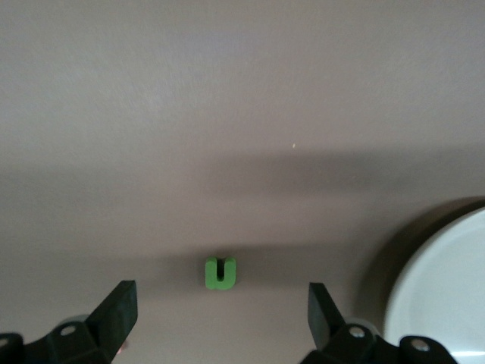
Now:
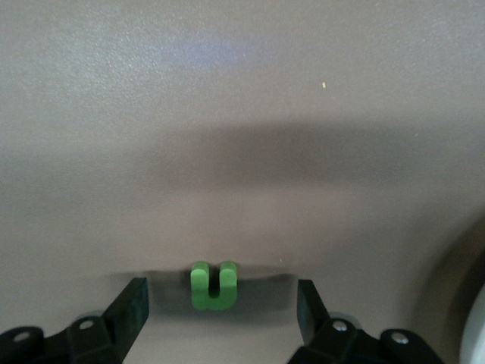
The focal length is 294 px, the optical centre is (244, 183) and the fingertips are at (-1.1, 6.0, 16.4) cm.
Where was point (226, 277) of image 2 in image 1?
[229, 267]
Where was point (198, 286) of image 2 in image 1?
[209, 272]
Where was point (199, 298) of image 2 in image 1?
[210, 280]
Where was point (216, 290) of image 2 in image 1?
[222, 277]
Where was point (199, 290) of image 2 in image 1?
[210, 274]
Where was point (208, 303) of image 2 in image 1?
[216, 284]
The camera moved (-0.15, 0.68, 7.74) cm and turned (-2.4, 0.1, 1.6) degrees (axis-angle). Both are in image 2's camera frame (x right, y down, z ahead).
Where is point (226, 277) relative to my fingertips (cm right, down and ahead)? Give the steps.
In image 1: (229, 267)
Lens distortion: small
Corrected for the turn = (229, 267) rotated by (2.4, -0.1, -1.6) degrees = (231, 254)
Disparity in y = 254 - 277 = -23 px
Pixels from centre = 254 - 183 = 71 px
Depth = (focal length × move down - pixels from centre × move ahead) / disparity = (294 × 0.68 - 71 × 7.74) / (-23) = (199.92 - 549.54) / (-23) = -349.62 / (-23) = 15.2 cm
Right of the camera = (x - centre x) × depth / focal length = (226 - 244) × 15.2 / 294 = -0.9 cm
Down from the camera = (y - centre y) × depth / focal length = (277 - 183) × 15.2 / 294 = 4.9 cm
Offset = (right, down, depth) - fingertips = (-0.9, 4.9, 15.2) - (-1.1, 6.0, 16.4) = (0.2, -1.1, -1.2) cm
Between the fingers? maybe
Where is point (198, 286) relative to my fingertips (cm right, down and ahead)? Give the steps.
In image 1: (209, 272)
Lens distortion: small
Corrected for the turn = (209, 272) rotated by (2.4, -0.1, -1.6) degrees = (211, 260)
Disparity in y = 260 - 286 = -26 px
Pixels from centre = 260 - 183 = 77 px
Depth = (focal length × move down - pixels from centre × move ahead) / disparity = (294 × 0.68 - 77 × 7.74) / (-26) = (199.92 - 595.98) / (-26) = -396.06 / (-26) = 15.2 cm
Right of the camera = (x - centre x) × depth / focal length = (198 - 244) × 15.2 / 294 = -2.4 cm
Down from the camera = (y - centre y) × depth / focal length = (286 - 183) × 15.2 / 294 = 5.3 cm
Offset = (right, down, depth) - fingertips = (-2.4, 5.3, 15.2) - (-1.1, 6.0, 16.4) = (-1.3, -0.7, -1.2) cm
Between the fingers? yes
